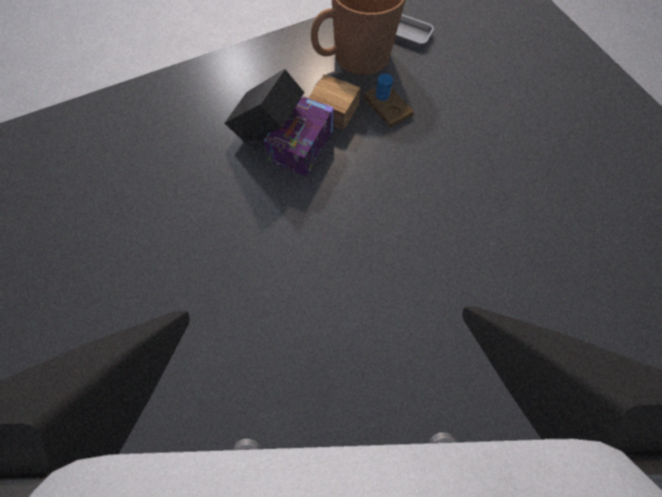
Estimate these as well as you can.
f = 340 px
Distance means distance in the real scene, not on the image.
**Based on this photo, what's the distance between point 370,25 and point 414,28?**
15 centimeters

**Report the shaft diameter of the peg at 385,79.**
2 centimeters

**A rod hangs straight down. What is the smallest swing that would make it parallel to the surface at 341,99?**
90°

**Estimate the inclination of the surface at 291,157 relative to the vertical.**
1°

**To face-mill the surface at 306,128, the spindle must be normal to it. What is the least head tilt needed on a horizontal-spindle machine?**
90°

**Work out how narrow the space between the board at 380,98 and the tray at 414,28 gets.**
9 centimeters

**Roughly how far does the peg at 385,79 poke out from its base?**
3 centimeters

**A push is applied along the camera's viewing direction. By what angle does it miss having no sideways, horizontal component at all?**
20°

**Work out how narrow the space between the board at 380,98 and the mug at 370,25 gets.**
3 centimeters

